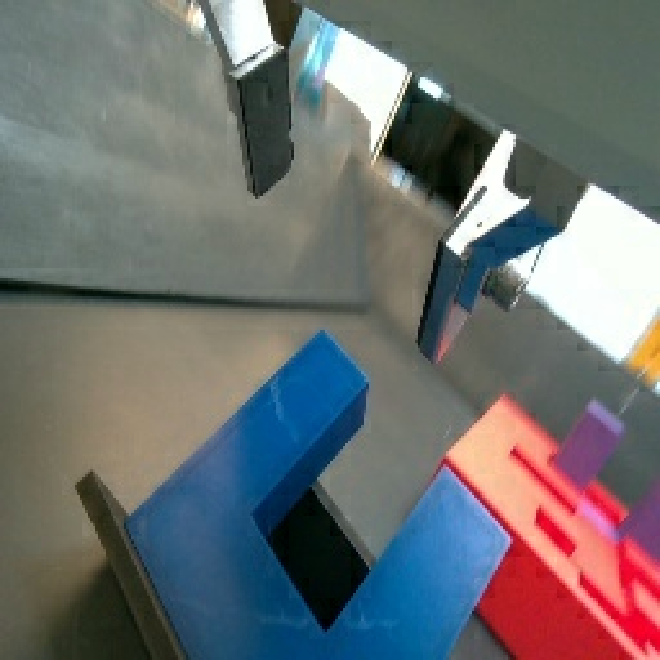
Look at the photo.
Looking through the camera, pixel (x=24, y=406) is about 19.4cm away.
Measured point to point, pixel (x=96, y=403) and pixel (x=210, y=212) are 19.6cm apart.
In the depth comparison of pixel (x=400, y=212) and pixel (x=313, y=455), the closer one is pixel (x=313, y=455).
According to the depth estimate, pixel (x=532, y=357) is 52.3cm from the camera.
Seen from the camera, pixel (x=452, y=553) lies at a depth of 14.0cm.
